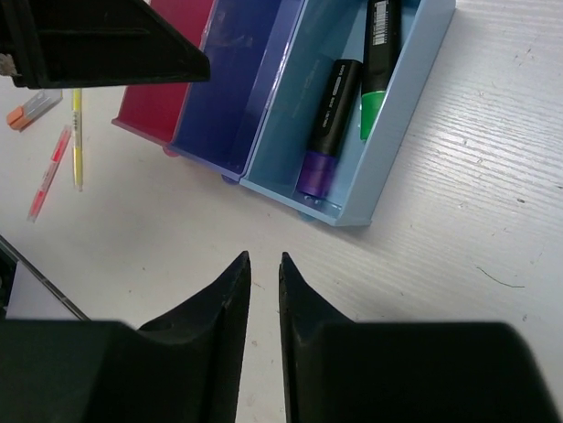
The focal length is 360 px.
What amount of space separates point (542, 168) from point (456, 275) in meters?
0.08

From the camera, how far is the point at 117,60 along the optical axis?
0.18 meters

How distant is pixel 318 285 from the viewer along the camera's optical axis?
0.952 ft

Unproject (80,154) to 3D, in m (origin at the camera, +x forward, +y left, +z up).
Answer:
(0.453, 0.256, 0.073)

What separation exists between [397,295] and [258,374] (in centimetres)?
14.6

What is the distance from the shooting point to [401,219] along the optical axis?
0.26 m

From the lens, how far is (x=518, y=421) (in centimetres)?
2.8

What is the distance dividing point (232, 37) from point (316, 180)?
0.13 metres

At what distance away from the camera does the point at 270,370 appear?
30.9 cm

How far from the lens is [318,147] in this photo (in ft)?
0.91

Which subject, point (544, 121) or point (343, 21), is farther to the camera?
point (343, 21)

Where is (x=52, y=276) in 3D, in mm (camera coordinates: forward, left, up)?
(478, 311, -87)

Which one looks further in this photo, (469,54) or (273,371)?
(273,371)

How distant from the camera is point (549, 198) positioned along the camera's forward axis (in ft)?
0.72

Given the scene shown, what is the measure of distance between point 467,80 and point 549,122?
0.186 ft

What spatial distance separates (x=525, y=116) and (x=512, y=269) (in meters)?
0.10

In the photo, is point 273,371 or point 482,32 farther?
point 273,371

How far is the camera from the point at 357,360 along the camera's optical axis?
3.1cm

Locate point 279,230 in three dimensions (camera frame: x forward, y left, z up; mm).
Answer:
(310, 2, -16)

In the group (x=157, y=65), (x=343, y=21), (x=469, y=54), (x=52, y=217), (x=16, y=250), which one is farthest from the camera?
(x=16, y=250)

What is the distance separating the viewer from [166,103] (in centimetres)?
33.0

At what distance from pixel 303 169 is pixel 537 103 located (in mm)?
159

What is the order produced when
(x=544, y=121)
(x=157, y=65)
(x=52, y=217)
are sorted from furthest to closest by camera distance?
(x=52, y=217)
(x=544, y=121)
(x=157, y=65)
